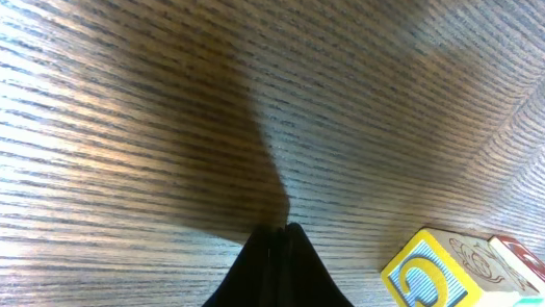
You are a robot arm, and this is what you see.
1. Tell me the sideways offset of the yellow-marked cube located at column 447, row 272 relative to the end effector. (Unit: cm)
right by 5.9
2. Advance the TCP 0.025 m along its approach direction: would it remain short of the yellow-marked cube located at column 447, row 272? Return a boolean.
False
